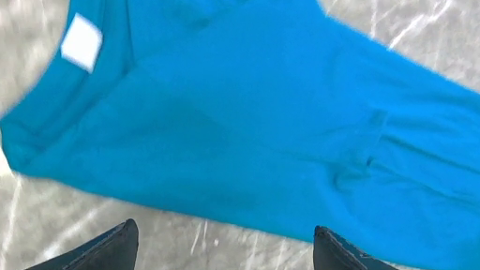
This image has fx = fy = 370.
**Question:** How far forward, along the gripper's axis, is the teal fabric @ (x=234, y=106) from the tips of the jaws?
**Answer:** About 15.9 cm along the axis.

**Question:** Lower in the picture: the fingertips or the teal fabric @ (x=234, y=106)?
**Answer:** In the picture, the fingertips appear lower than the teal fabric @ (x=234, y=106).

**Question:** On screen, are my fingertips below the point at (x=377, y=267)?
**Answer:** No.

